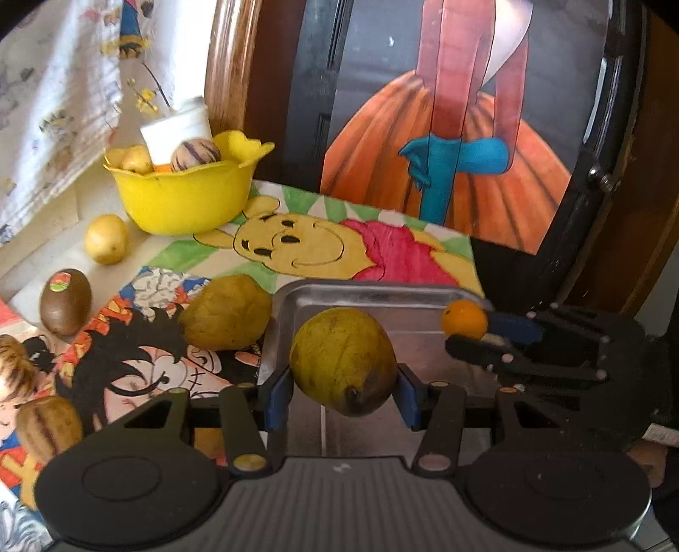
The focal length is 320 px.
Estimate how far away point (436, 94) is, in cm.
53.9
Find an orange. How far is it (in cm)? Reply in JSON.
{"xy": [463, 317], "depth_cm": 21.0}
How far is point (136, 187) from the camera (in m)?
0.265
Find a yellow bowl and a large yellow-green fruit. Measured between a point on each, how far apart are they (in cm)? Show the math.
Yellow bowl: at (194, 200), depth ≈ 29.4 cm
Large yellow-green fruit: at (343, 359), depth ≈ 12.6 cm
Offset in the image plane ≈ 19.9 cm
Depth offset = 29.4 − 12.6 = 16.8 cm
Distance = √(offset in the image plane² + depth offset²) = √(19.9² + 16.8²) = 26.0 cm
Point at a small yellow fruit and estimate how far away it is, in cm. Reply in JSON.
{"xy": [107, 236], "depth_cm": 25.8}
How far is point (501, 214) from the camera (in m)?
0.680
